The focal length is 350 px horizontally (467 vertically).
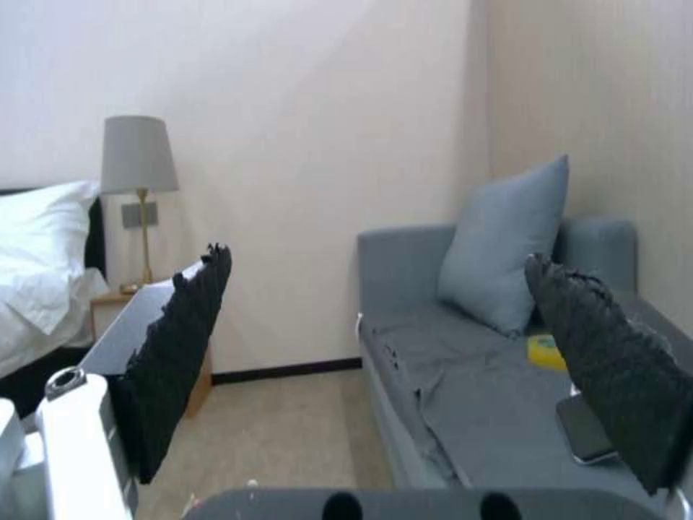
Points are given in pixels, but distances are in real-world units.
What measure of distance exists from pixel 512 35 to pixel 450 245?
80.3 cm

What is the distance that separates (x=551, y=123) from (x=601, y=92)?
0.267 metres

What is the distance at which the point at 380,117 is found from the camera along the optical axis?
6.259ft

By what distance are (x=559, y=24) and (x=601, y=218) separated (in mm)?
630

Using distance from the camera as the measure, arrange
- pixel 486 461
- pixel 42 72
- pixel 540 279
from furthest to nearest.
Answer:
pixel 42 72 > pixel 486 461 > pixel 540 279

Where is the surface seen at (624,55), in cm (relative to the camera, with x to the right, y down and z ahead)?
(85.3, -47.6, 108.1)

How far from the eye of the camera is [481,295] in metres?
1.286

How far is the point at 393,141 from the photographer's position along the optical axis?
1923 millimetres

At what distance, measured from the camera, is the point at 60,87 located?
177.1cm

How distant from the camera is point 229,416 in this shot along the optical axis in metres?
1.576

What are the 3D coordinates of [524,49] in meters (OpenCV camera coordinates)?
(0.797, -0.715, 1.579)

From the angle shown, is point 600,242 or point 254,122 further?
point 254,122

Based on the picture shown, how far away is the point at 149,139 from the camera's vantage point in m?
1.548

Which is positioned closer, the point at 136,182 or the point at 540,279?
the point at 540,279

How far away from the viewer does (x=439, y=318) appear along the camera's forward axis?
141.3 cm

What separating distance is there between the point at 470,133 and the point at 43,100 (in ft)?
7.312

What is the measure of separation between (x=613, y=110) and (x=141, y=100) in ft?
6.749

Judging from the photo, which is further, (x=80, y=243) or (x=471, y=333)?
(x=80, y=243)

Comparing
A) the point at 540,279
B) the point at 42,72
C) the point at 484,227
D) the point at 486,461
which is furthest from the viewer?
the point at 42,72

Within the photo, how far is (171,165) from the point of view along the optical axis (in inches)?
65.16

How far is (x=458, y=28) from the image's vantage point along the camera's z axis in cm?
190.0

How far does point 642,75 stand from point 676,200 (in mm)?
294

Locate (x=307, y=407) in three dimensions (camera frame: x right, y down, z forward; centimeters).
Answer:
(-18.1, 50.2, 159.9)
